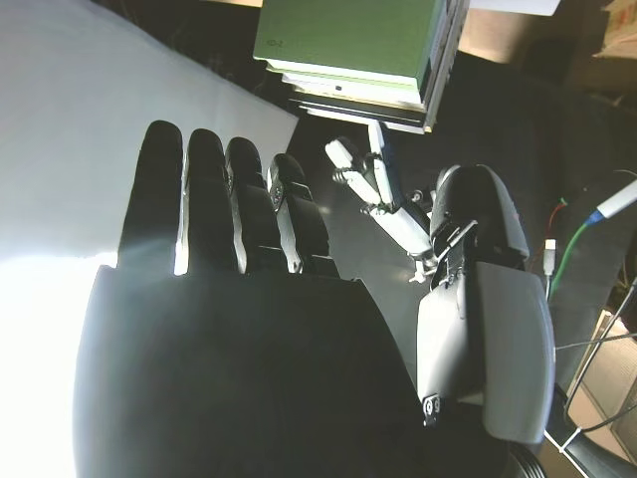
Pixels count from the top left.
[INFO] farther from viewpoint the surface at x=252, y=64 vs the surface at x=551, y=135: surface at x=551, y=135
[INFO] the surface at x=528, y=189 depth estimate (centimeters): 76.6
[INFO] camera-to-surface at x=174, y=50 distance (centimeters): 35.9
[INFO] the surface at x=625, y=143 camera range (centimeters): 72.8
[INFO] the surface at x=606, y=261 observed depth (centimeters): 79.2
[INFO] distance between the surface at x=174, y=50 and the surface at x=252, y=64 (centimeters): 15.1
